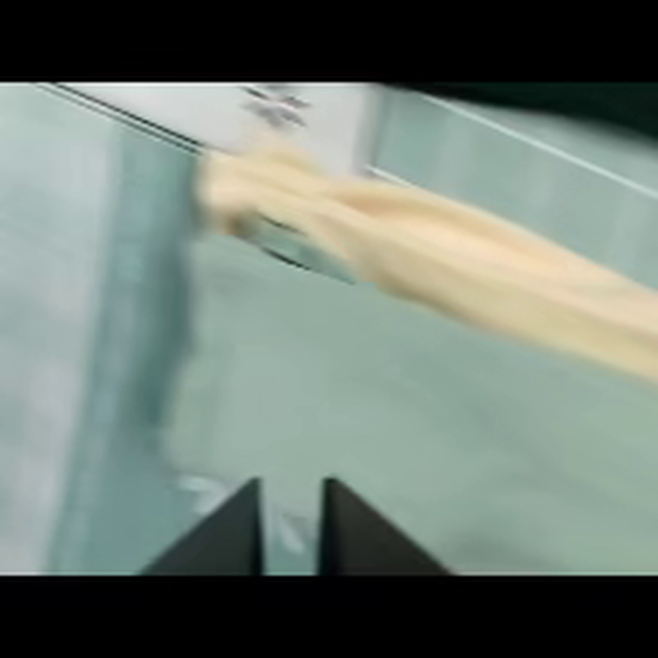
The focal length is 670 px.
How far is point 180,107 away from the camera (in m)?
0.494

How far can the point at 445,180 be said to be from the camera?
1.468ft

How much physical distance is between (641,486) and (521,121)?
240mm

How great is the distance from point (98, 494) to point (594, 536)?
0.366 meters

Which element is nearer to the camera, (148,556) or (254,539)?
(254,539)

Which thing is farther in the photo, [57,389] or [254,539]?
[57,389]

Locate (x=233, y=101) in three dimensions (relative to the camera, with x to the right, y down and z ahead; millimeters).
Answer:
(-37, -190, 484)

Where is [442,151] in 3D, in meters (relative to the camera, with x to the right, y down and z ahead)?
(0.104, -0.142, 0.447)

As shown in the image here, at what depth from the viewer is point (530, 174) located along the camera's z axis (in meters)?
0.432

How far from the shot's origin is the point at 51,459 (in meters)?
0.555

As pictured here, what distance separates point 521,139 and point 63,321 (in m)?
0.360

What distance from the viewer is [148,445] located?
0.524 m

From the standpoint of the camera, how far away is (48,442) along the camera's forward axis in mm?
553

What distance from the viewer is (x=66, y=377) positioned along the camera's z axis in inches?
21.24

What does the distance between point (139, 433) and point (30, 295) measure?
5.59 inches

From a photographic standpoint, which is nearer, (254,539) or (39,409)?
(254,539)

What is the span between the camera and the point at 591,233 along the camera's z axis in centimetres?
42.4

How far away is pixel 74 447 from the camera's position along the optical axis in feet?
1.791

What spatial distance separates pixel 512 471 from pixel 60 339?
35.2 centimetres

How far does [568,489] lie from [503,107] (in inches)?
9.74

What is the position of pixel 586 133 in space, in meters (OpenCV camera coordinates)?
(0.187, -0.145, 0.422)
